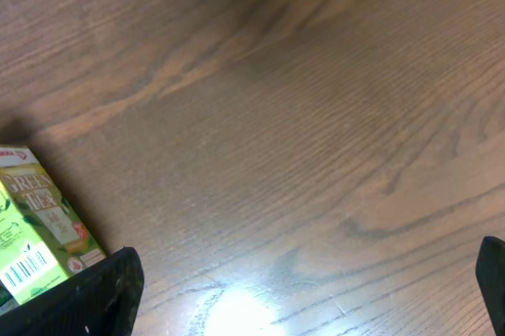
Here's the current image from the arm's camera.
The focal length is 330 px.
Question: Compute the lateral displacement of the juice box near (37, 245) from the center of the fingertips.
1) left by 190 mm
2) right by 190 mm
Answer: 1

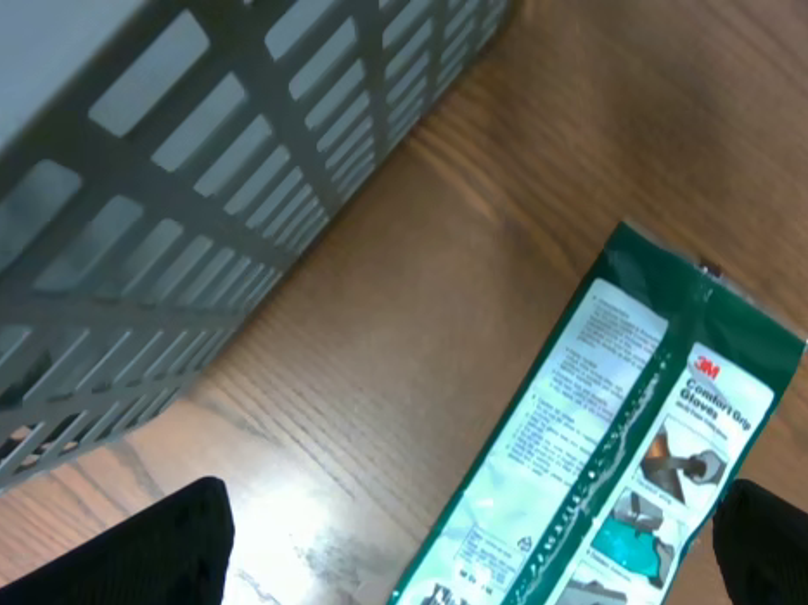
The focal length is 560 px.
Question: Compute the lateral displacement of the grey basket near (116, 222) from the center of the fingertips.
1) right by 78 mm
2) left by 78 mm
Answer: 2

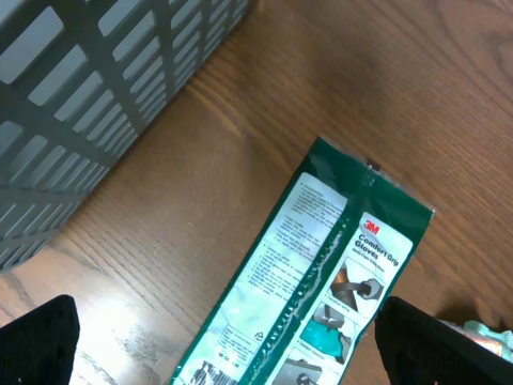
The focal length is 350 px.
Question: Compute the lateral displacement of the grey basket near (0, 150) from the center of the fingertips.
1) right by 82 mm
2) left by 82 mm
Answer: 2

